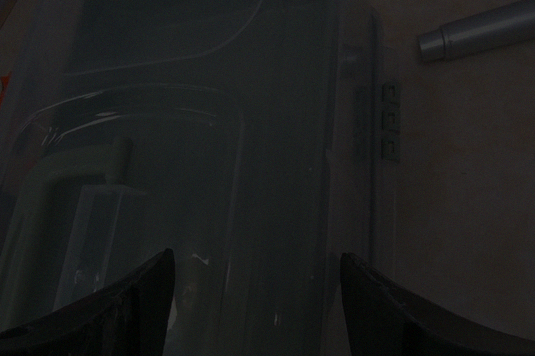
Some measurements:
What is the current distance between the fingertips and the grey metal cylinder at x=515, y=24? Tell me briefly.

Around 13.2 in to the grey metal cylinder at x=515, y=24.

